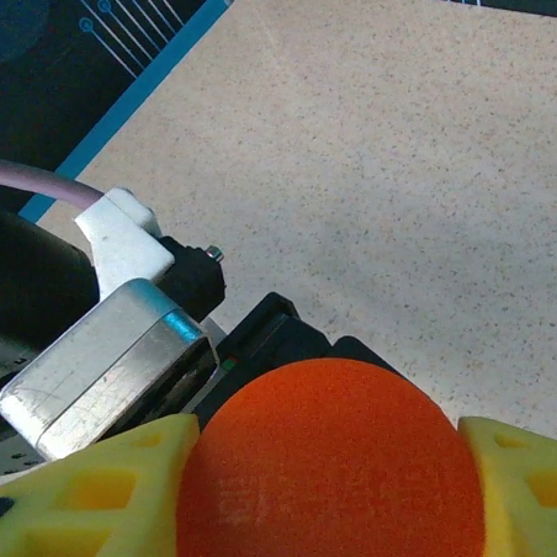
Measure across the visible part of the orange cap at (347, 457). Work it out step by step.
Physical size ≈ 4.5 cm
Opposite edges: (189, 457), (471, 457)
Size in the image = 471 - 189 = 282 px
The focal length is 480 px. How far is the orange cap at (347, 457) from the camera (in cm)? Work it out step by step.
Distance = focal length × physical size / size in the image = 480 × 4.5 / 282 = 7.7 cm
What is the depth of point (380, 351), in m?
0.365
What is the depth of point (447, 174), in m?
0.413
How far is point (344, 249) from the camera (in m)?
0.421
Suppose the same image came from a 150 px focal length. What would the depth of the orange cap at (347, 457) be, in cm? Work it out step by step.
Distance = focal length × physical size / size in the image = 150 × 4.5 / 282 = 2.4 cm
